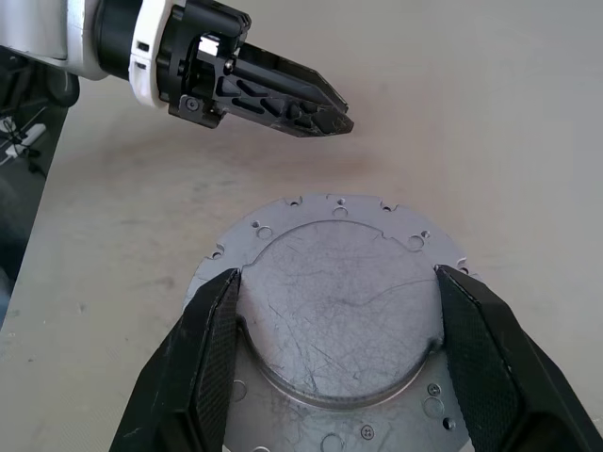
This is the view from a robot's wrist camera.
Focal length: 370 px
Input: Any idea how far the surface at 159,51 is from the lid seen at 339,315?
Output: 13.6 cm
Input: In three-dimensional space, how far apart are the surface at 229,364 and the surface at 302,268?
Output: 3.3 cm
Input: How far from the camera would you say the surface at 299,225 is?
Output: 11.6 cm
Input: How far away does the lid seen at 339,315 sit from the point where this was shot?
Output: 9.6 cm
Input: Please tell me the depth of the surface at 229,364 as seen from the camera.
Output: 8.7 cm
